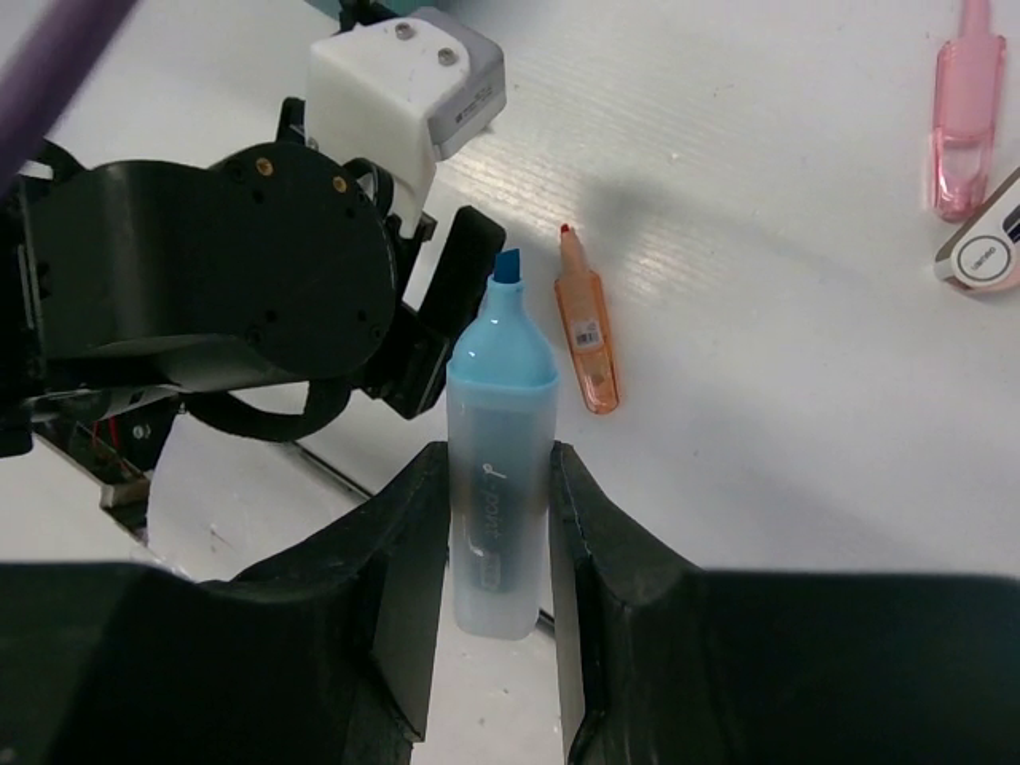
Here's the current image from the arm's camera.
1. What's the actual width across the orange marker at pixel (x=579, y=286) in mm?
24 mm
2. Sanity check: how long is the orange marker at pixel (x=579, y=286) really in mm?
114 mm
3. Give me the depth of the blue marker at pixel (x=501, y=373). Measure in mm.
129 mm
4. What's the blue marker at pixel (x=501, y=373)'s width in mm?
23 mm
